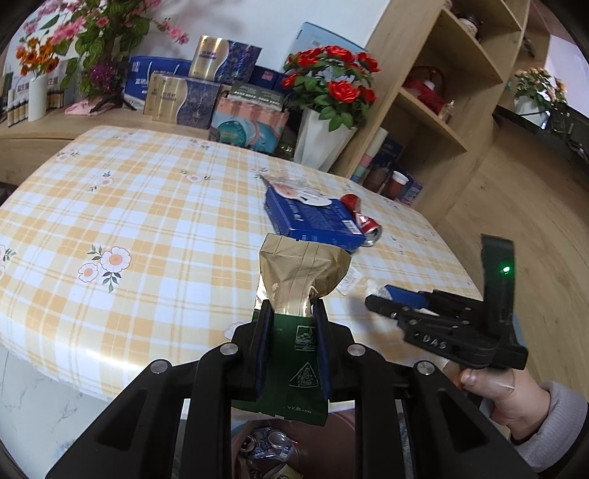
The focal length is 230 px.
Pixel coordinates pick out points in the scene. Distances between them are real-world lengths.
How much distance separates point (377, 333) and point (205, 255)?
0.249m

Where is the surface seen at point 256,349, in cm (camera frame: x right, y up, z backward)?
(-1.4, -4.1, -8.0)

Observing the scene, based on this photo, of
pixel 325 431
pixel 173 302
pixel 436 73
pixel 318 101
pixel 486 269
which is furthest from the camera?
pixel 436 73

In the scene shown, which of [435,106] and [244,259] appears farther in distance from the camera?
[435,106]

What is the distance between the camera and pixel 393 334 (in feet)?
0.968

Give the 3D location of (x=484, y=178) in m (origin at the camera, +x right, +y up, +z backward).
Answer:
(0.776, 0.253, -0.690)

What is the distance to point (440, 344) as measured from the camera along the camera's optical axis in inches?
5.70

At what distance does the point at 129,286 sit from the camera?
19.5 cm

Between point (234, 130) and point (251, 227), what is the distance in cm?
36.3

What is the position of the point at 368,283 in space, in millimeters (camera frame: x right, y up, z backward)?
(120, -72, -360)

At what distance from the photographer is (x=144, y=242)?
24.3 centimetres

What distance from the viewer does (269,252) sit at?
14.0 centimetres

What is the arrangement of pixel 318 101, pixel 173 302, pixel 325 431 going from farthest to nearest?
pixel 318 101
pixel 325 431
pixel 173 302

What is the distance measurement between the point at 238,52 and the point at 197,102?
215 mm

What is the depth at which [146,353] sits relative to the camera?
0.157 metres

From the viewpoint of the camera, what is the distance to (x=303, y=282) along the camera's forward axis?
0.414 feet

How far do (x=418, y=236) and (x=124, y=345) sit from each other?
72.6cm

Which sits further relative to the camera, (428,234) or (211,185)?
(428,234)

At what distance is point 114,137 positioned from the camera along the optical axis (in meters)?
0.393

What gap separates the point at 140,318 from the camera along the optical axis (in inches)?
7.01

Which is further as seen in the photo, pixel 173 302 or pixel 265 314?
pixel 173 302

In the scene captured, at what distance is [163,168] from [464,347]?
50.1cm

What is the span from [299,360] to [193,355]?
0.131 metres
